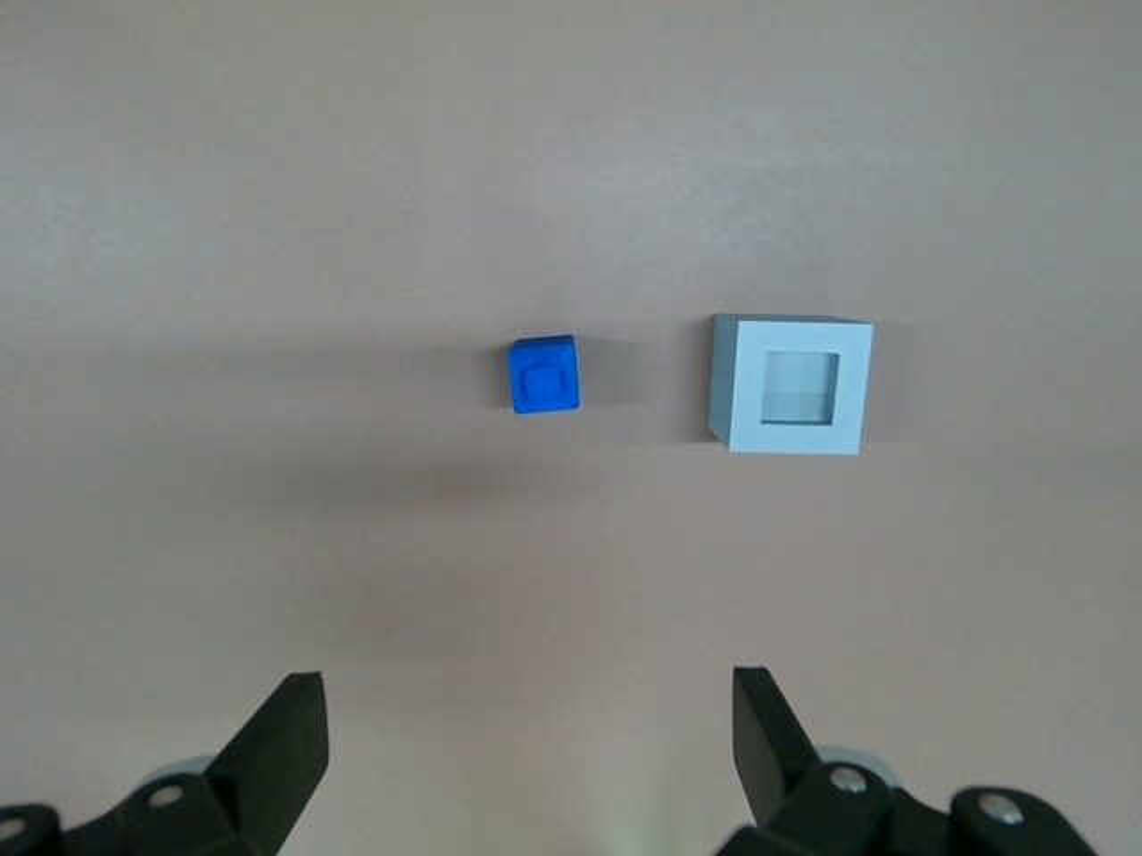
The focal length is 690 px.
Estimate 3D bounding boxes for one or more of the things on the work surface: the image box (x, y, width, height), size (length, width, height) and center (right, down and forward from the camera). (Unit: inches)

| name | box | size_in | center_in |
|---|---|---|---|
| blue cube | [509, 335, 71, 79] | [1.9, 1.8, 3.0] | [-0.7, -1.6, 19.8] |
| light blue square block | [708, 314, 165, 141] | [3.8, 3.6, 3.2] | [6.0, -1.4, 19.7] |

